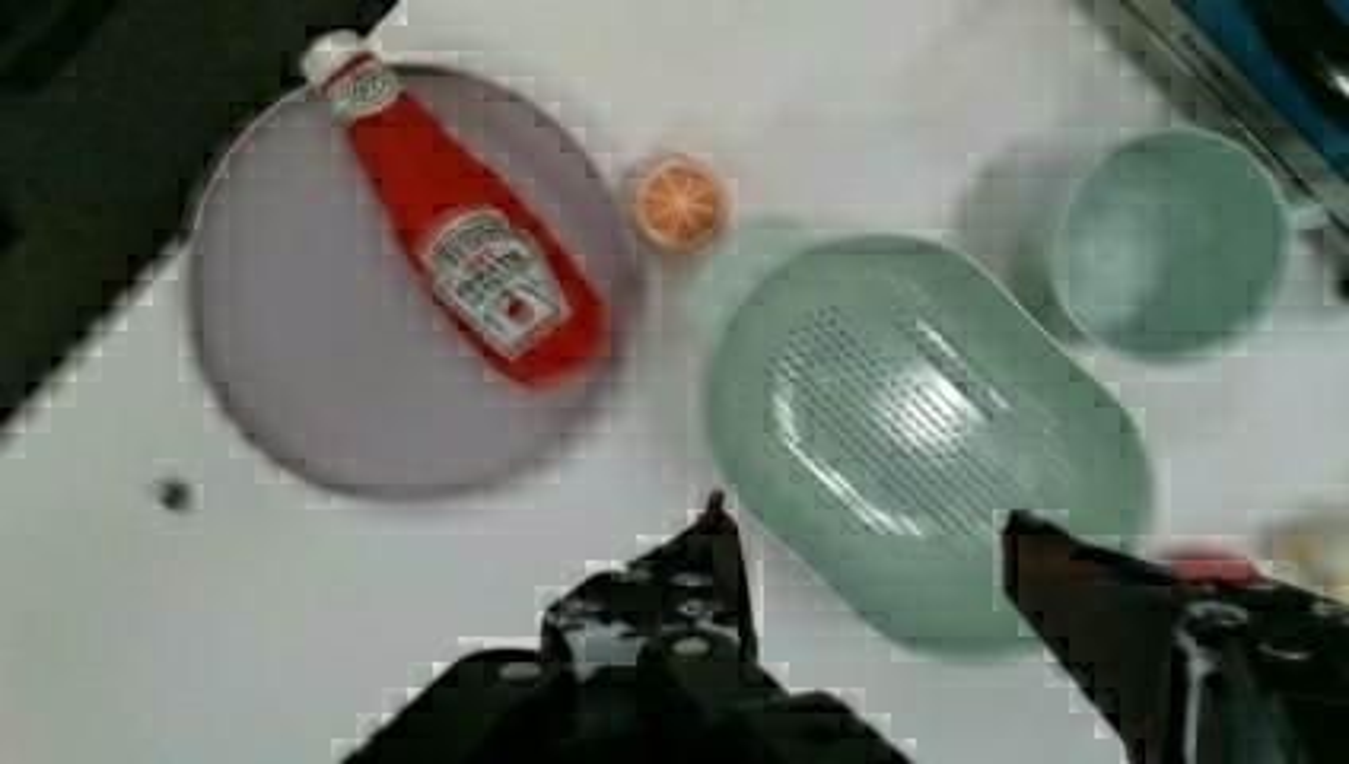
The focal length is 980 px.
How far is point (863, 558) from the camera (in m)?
0.537
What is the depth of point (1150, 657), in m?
0.131
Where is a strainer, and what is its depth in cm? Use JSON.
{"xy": [911, 421], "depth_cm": 54.7}
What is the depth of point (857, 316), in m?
0.547
